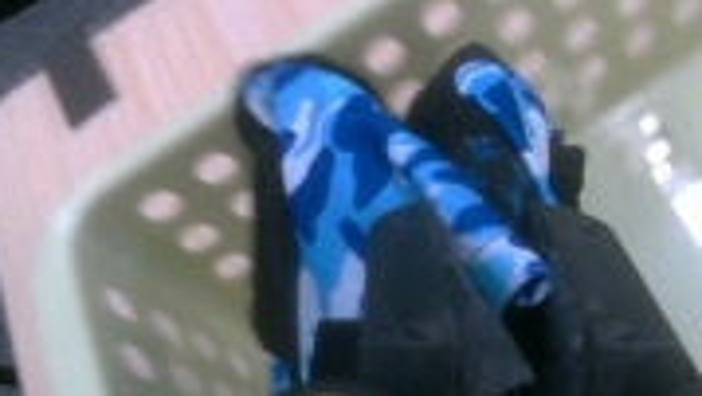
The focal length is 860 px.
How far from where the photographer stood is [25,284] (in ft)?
0.961

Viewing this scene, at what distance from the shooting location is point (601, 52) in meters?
0.217

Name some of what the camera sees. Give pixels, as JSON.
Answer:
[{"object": "cloth", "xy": [331, 166]}]

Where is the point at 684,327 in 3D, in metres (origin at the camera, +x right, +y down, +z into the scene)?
(0.082, 0.032, 0.203)

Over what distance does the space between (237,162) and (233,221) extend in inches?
0.77

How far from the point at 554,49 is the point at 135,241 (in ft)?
0.363

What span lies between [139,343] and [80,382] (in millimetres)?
20

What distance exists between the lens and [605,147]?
0.760 ft

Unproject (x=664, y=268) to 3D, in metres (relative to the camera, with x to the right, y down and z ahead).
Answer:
(0.080, 0.018, 0.212)

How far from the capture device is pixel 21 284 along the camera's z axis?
0.294 metres

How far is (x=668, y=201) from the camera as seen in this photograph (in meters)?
0.218

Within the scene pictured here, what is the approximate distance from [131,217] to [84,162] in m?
0.126

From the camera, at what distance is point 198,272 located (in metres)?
0.215

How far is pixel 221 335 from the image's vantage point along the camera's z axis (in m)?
0.222

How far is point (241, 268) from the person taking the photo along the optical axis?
0.221 m
